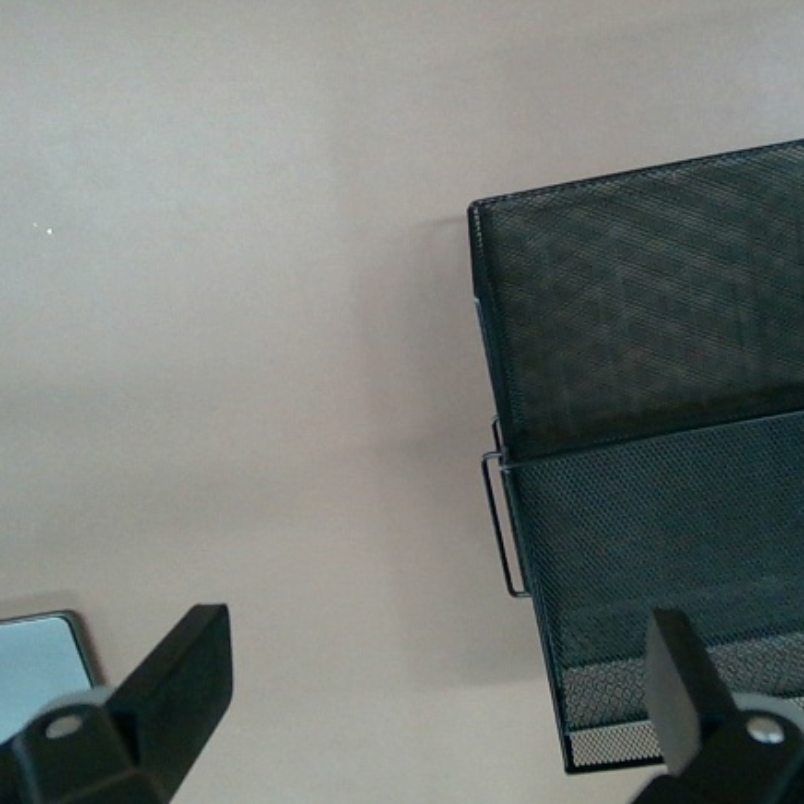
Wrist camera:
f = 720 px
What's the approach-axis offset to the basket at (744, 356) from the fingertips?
35.3 cm
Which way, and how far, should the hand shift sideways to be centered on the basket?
19.4 cm right
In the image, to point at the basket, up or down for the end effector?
up
